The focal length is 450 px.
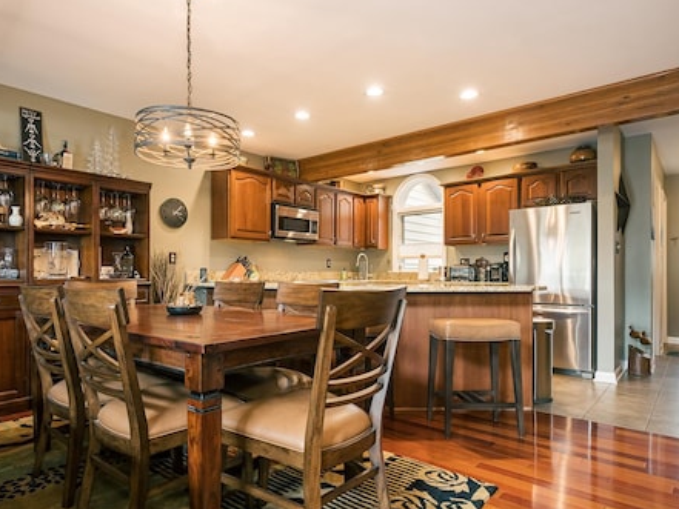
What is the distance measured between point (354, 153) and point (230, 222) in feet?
5.78

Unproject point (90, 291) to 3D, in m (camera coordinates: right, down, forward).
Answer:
(-0.91, 0.14, 1.60)

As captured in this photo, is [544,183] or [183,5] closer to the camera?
[183,5]

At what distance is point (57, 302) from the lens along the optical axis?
1.87 metres

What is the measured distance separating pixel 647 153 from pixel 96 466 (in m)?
5.76

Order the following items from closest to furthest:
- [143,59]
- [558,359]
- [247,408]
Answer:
[247,408] < [143,59] < [558,359]

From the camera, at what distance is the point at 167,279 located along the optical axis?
454 cm

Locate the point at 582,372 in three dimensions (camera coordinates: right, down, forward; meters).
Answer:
(2.42, 1.19, 4.70)

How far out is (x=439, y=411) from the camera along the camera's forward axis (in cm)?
342

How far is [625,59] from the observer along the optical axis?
337 cm

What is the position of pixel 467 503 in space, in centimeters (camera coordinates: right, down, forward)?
(56, 112, 205)

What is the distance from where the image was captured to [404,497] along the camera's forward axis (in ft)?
6.79

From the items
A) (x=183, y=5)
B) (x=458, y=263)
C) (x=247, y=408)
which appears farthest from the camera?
(x=458, y=263)

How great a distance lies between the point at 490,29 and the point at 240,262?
11.6 ft

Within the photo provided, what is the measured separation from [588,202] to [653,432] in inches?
98.7

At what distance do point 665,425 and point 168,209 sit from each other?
453cm

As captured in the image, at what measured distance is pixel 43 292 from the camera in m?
2.03

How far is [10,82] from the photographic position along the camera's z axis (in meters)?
3.48

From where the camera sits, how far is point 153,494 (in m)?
1.53

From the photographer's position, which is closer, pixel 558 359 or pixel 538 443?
pixel 538 443

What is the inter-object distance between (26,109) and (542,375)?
15.4 ft

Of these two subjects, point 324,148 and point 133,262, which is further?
point 324,148

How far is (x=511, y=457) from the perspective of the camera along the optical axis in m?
2.59
